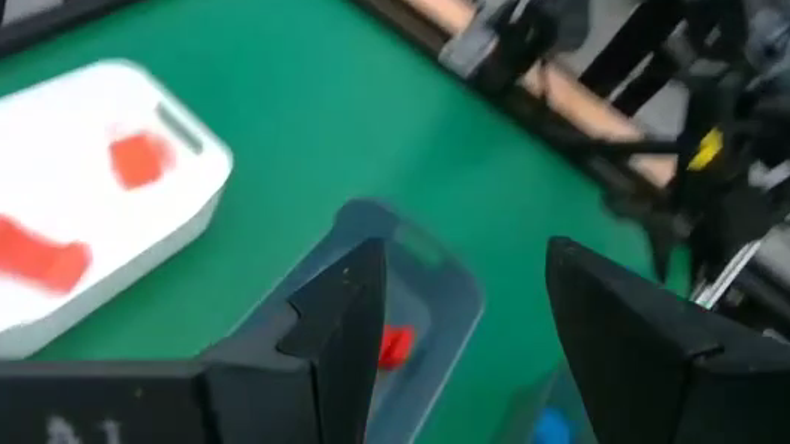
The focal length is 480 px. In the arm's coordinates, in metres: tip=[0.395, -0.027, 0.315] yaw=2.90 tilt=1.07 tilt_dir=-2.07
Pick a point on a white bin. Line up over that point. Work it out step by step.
White bin: at (72, 206)
Spot straight below the gripper: below the picture
Error right in the picture ≈ -0.171 m
Error up in the picture ≈ 0.164 m
Picture right, in the arm's axes = (cos(yaw), sin(yaw)) = (cos(2.90), sin(2.90)) = (-0.971, 0.239)
Picture up, in the arm's axes = (-sin(yaw), cos(yaw)) = (-0.239, -0.971)
Move = error right × picture right + error up × picture up = -0.171 × (-0.971, 0.239) + 0.164 × (-0.239, -0.971) = (0.127, -0.200) m
Target = tip + move = (0.395, -0.027) + (0.127, -0.200) = (0.522, -0.227) m
Distance to move = √(0.127² + (-0.200)²) = 0.237 m
Already lined up (within 0.02 m)? 0.237 ≥ 0.02, so no
